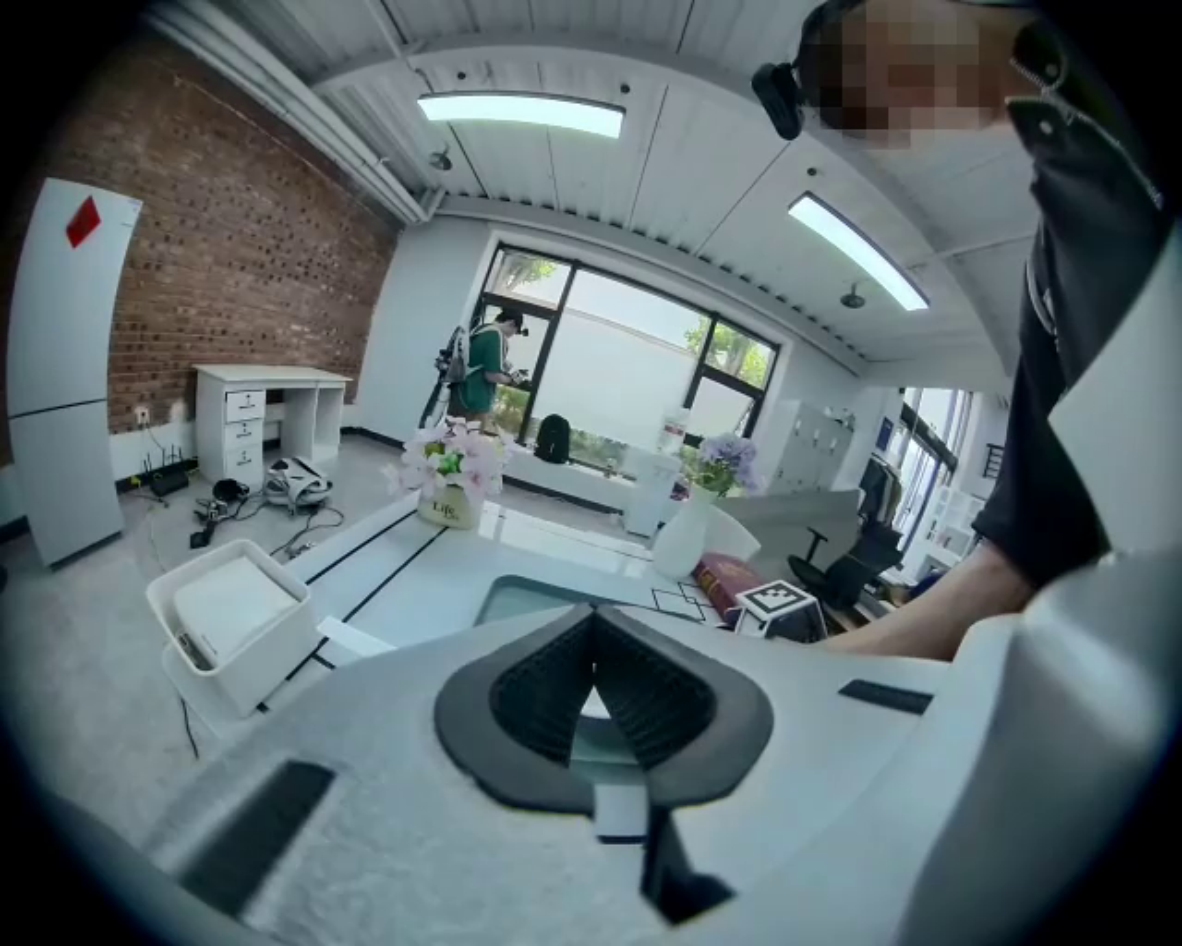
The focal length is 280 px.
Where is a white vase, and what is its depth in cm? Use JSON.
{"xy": [678, 547], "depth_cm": 55.9}
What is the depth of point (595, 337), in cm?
291.7
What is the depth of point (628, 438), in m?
3.15
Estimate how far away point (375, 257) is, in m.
2.10
